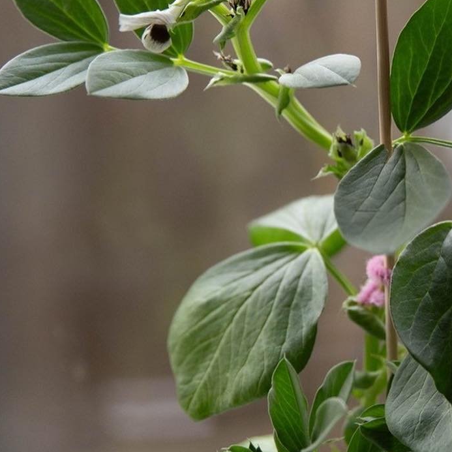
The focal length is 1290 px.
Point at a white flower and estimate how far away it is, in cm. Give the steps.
Location: (156, 17)
Endpoints: (119, 29), (190, 2)
Size in pixels = √((190 - 119)² + (29 - 2)²) = 76 px
True size ≈ 2.1 cm
Distance from the camera = focal length · true size / size in pixels = 1290 · 2.1 / 76 = 35.6 cm
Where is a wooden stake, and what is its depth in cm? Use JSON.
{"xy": [387, 141], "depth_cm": 37.1}
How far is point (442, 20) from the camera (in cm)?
35.9
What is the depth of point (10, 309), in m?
0.584
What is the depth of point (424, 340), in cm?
34.9
